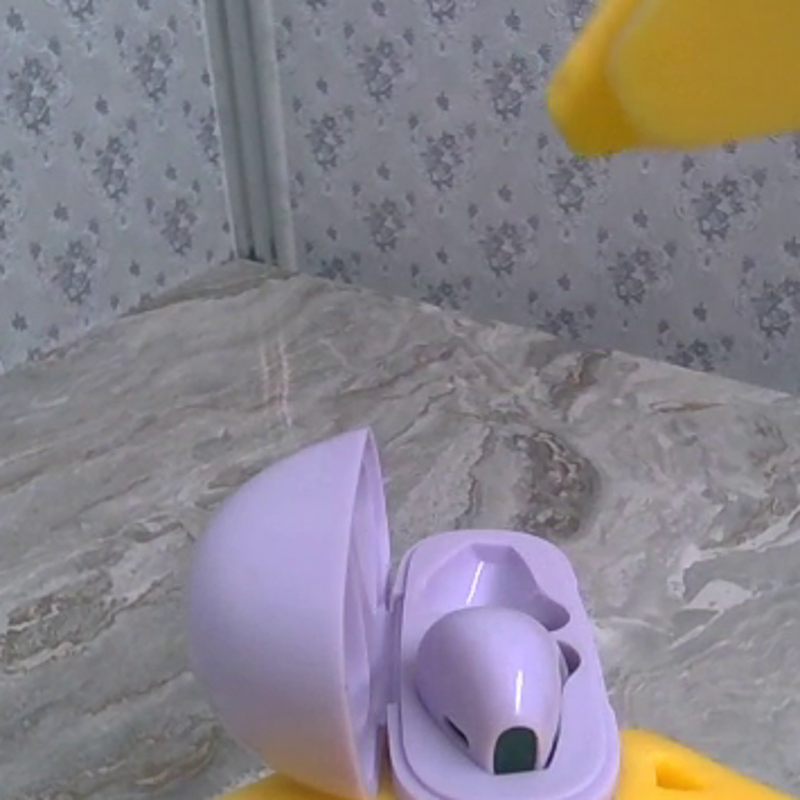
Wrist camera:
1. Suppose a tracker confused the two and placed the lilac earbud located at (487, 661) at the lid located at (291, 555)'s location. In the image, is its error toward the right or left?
Left.
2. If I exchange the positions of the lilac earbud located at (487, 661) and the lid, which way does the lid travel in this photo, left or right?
Right.
